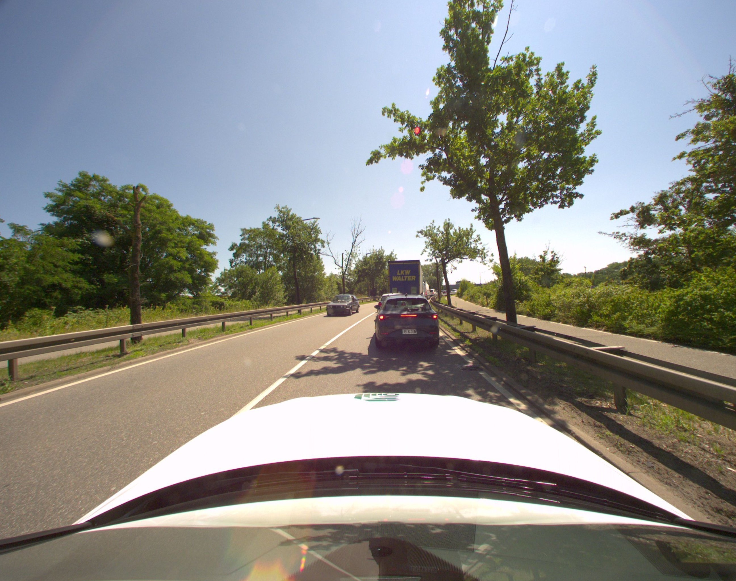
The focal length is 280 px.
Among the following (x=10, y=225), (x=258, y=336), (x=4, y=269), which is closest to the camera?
(x=258, y=336)

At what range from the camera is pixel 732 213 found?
20.1ft

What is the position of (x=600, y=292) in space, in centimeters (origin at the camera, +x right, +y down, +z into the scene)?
(749, 11, 909)

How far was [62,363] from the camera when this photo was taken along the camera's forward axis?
601 cm

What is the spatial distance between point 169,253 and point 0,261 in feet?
28.4

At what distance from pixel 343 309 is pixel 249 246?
31437mm

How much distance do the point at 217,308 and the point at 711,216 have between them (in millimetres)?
28710

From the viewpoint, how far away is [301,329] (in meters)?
11.6

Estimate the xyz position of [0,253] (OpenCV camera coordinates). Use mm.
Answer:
(-19237, -1825, 14237)

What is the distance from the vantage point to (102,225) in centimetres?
2109

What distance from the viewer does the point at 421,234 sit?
1751cm

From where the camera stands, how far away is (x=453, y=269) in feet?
96.8

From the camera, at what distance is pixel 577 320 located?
9530 mm

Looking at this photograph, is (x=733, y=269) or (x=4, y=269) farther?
(x=4, y=269)

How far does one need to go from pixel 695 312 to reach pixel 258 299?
28.5 meters

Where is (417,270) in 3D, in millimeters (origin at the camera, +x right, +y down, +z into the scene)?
(3581, -1431, 22128)

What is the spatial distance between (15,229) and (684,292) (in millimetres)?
30281

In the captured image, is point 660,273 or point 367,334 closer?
point 367,334

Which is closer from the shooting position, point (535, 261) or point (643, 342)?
point (643, 342)

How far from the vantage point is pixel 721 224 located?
639 cm

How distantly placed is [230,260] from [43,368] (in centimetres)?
4180

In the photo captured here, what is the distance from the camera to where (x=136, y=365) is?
5.98 metres

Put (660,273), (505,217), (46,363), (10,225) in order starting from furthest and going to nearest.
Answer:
(10,225)
(660,273)
(505,217)
(46,363)
